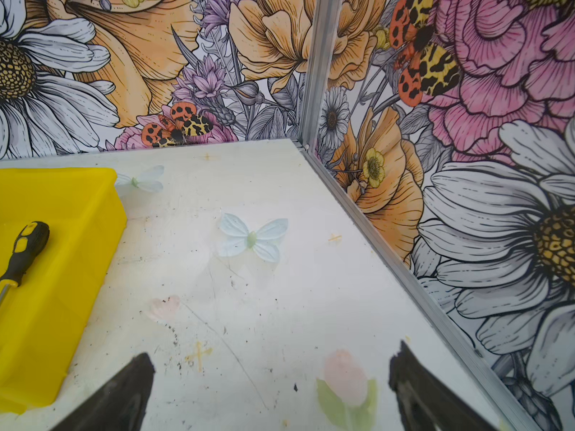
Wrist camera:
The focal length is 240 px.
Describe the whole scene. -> A white, slightly speckled surface with faint butterfly and flower designs fills the middle of the view, and a yellow container holding a black-handled tool is at the left. Behind it and to the right are panels printed with large flowers in orange, pink, purple and white. Two dark, blurry gripper tips show at the bottom edge.
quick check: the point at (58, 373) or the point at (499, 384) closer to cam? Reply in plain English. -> The point at (58, 373), it seems.
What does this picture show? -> A yellow container with a black-handled tool in it sits on a white surface decorated with butterflies and flowers, in front of walls covered in a bold floral print.
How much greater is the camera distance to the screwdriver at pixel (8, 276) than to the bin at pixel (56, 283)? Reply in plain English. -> It's 5.3 cm deeper.
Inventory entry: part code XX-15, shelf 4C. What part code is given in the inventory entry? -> XX-15
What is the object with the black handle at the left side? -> A screwdriver
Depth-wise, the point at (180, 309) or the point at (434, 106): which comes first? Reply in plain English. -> The point at (180, 309) is closer.
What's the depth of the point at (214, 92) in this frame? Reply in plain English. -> About 50.6 cm.
